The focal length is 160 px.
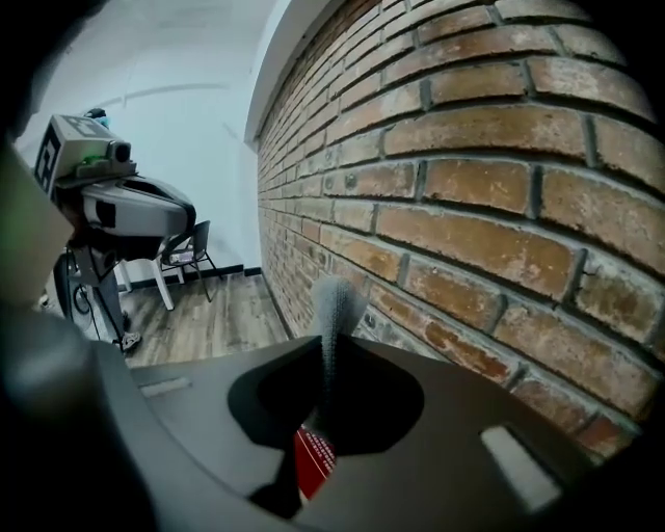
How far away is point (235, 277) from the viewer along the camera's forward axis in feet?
5.26

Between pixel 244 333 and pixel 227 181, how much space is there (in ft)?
4.72

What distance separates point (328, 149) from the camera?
0.30 meters

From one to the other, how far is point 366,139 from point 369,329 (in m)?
0.34

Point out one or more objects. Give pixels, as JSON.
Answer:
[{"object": "box", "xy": [313, 462]}]

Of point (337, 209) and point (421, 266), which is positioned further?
point (337, 209)

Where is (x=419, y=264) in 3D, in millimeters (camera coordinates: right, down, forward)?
(106, 5, 180)

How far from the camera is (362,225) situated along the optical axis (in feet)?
0.85

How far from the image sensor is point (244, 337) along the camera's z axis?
87.8cm

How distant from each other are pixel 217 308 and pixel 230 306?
10.9 cm

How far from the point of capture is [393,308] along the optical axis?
0.22m

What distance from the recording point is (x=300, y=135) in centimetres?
41.6

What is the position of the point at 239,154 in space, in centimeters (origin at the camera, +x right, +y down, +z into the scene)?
(-95.9, -108.3, 126.1)

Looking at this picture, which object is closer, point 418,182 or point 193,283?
point 418,182

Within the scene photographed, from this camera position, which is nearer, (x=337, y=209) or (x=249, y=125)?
(x=337, y=209)

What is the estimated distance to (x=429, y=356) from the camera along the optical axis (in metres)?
0.17

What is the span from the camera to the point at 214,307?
3.617 ft

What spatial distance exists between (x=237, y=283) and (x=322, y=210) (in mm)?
1560
